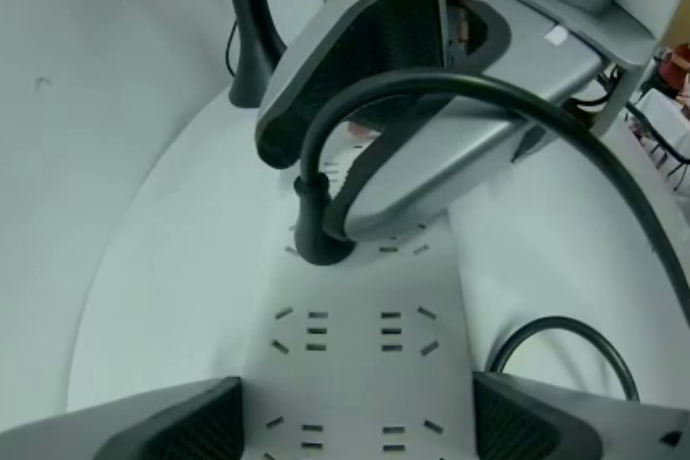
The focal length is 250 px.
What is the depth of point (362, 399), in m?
0.09
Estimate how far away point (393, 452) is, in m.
0.08
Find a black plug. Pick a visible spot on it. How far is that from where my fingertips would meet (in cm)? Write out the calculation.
Where the fingertips would meet: at (377, 376), depth ≈ 11.0 cm
Black plug: at (317, 248), depth ≈ 10.5 cm
Ahead = object depth - fingertip depth = 10.5 - 11.0 = -0.5 cm
Right of the fingertips ≈ -2.6 cm
Down from the fingertips ≈ -5.9 cm
Straight-line distance = √(ahead² + right² + down²) = √((-0.5)² + (-2.6)² + (-5.9)²) = 6.5 cm
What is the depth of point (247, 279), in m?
0.14
